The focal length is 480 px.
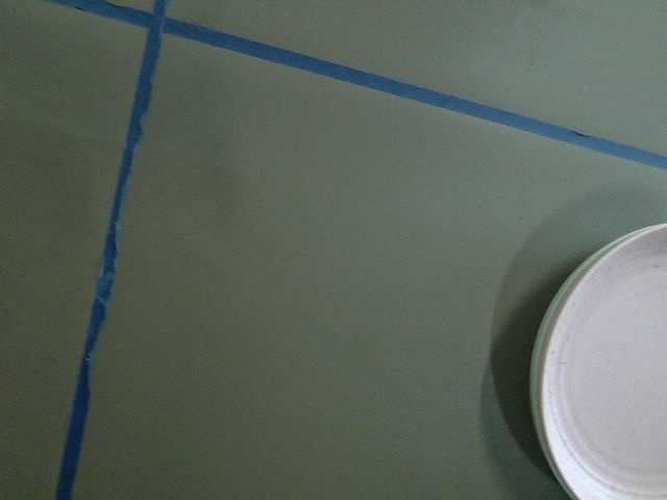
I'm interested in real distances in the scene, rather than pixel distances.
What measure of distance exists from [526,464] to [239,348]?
0.22m

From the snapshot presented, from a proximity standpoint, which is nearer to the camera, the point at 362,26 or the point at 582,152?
the point at 362,26

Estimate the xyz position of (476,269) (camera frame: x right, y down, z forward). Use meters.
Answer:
(0.100, 0.011, 0.338)

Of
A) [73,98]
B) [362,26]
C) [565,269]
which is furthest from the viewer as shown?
[565,269]

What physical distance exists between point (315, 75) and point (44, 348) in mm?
240

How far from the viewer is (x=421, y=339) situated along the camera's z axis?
1.089 feet

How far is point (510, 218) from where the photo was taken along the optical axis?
34.2cm

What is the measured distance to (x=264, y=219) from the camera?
31.6 centimetres

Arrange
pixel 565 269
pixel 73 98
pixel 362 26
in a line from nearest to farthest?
pixel 73 98 < pixel 362 26 < pixel 565 269

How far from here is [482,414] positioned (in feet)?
1.11

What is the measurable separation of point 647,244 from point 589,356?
0.09 metres

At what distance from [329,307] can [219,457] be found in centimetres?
11.7

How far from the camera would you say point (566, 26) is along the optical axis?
35.1 cm

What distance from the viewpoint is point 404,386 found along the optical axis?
0.33 m

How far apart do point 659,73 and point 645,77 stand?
12mm

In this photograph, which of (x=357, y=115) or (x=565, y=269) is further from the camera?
(x=565, y=269)

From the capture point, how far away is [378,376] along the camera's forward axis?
1.074 ft

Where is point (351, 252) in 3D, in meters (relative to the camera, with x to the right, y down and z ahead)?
(0.012, 0.000, 0.325)

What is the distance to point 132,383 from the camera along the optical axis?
30.3cm

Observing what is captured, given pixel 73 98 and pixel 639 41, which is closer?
pixel 73 98

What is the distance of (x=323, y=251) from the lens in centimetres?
32.2

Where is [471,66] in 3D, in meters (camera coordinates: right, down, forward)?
(0.096, -0.131, 0.339)

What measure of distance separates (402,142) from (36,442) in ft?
0.97
